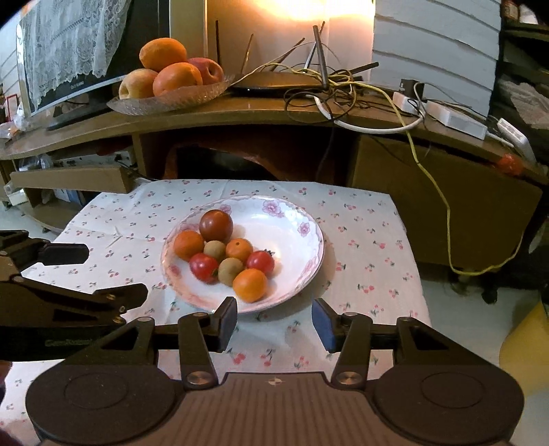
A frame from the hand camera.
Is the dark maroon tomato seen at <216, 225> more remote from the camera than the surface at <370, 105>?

No

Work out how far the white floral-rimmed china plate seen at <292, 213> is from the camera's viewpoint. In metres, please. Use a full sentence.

The white floral-rimmed china plate seen at <292, 213> has a depth from the camera of 0.323 m.

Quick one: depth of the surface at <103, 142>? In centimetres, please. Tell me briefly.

The depth of the surface at <103, 142> is 46.8 cm.

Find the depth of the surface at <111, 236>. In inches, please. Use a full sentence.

The camera is separated from the surface at <111, 236> by 13.3 in.

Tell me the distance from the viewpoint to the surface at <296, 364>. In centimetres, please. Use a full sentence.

The surface at <296, 364> has a depth from the camera of 20.7 cm.

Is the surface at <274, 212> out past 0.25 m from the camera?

Yes

